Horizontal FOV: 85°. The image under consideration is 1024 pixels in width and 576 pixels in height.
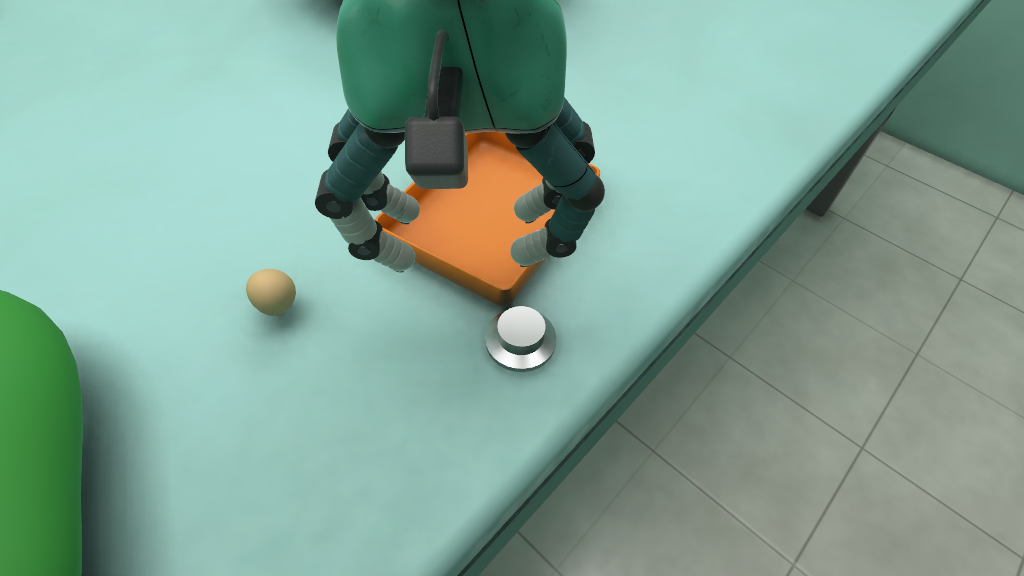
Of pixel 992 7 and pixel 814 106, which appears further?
pixel 992 7

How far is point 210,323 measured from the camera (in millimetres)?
419

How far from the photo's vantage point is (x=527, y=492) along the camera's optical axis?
368 millimetres

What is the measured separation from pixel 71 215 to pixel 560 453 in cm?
45.8

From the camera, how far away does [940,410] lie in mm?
1193

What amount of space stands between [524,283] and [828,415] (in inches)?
40.58

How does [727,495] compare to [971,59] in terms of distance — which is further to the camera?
[971,59]

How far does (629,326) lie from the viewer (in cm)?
42.4

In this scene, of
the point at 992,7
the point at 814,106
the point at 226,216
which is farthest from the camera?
the point at 992,7

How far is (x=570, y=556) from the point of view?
1.010 metres

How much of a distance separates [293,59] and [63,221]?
28.6 cm

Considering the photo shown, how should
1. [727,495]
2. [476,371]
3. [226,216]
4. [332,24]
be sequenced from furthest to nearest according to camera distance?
[727,495] > [332,24] > [226,216] > [476,371]

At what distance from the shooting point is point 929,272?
1.421m

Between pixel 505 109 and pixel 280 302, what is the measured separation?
248mm

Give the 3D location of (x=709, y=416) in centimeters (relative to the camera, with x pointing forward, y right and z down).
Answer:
(117.6, 41.2, 26.8)

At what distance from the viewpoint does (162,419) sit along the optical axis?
373 millimetres

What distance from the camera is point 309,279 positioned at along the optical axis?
446mm

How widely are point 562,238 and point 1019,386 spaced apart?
4.768 ft

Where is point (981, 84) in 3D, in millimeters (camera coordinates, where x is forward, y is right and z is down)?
(1518, 1265, -548)

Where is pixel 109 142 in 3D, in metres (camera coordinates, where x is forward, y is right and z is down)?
(0.541, -0.387, -0.140)

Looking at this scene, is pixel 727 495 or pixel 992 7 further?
pixel 992 7

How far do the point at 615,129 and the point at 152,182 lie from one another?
437mm

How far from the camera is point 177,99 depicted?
0.584 meters
